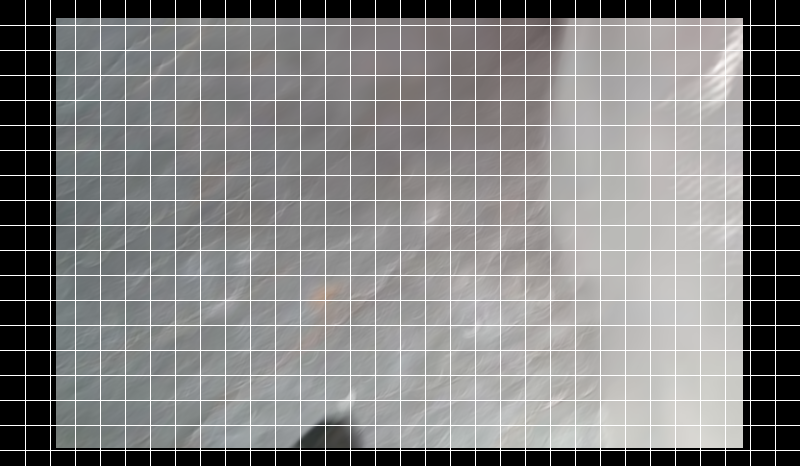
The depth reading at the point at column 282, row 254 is 36.3cm.
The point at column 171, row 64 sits 39.0cm from the camera.
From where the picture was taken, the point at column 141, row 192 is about 38.5cm away.
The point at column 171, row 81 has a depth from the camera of 38.9cm.
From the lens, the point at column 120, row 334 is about 37.9cm away.
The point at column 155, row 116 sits 38.9cm from the camera.
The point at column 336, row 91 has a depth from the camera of 36.7cm.
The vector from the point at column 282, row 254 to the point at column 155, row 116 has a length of 11.6cm.
